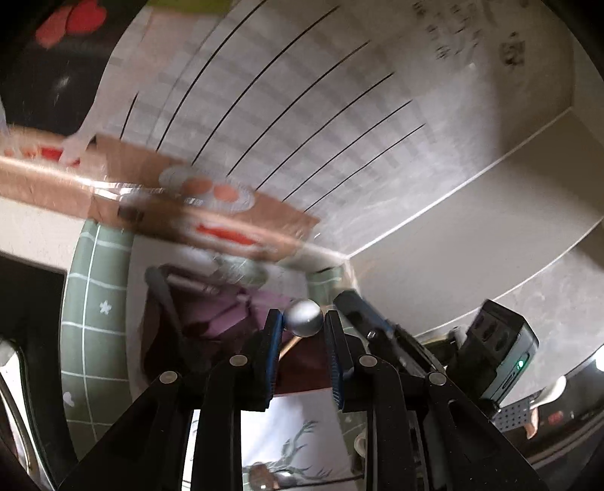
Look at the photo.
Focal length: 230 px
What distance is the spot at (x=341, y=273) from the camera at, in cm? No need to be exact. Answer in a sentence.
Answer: The spot at (x=341, y=273) is at a depth of 46 cm.
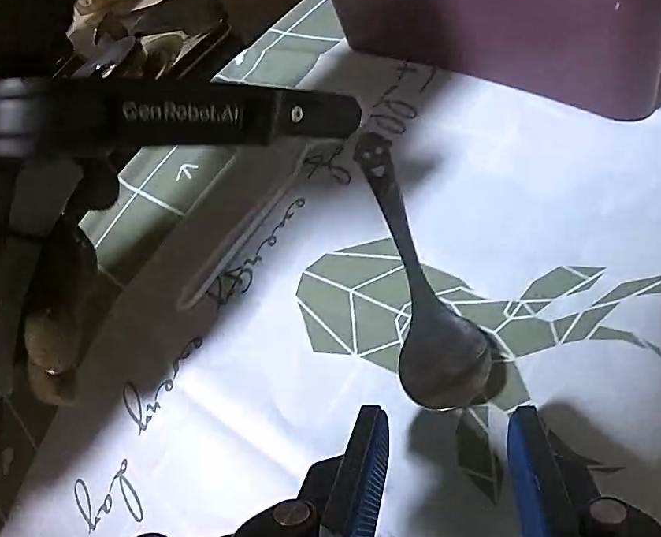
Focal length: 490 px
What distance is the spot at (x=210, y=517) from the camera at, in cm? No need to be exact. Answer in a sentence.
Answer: The spot at (x=210, y=517) is at a depth of 15 cm.
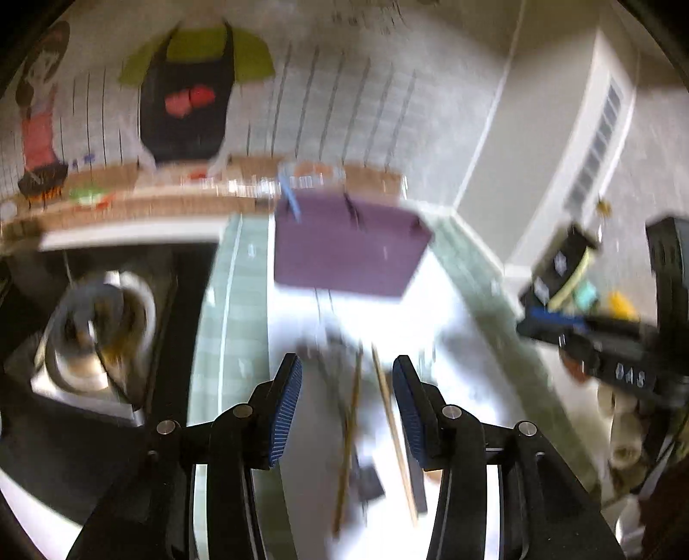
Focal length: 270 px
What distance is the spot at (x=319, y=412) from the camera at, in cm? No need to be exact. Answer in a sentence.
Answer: The spot at (x=319, y=412) is at a depth of 23 cm.
